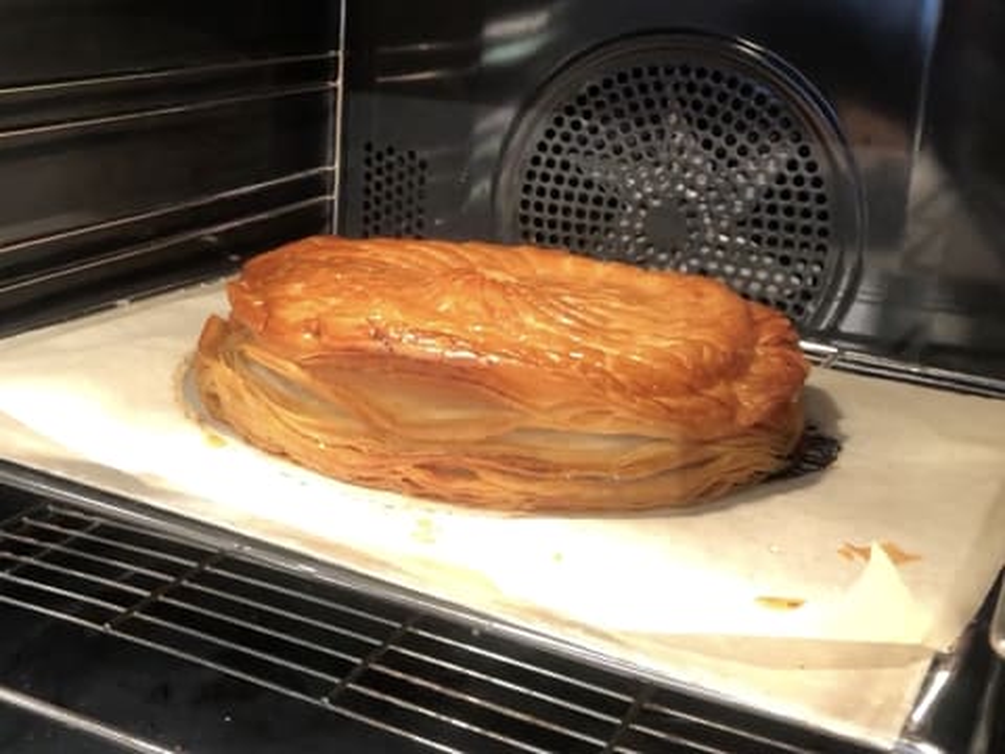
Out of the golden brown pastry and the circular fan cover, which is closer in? golden brown pastry
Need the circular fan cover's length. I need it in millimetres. 192
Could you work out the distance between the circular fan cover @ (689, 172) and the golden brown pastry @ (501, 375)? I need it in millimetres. 279
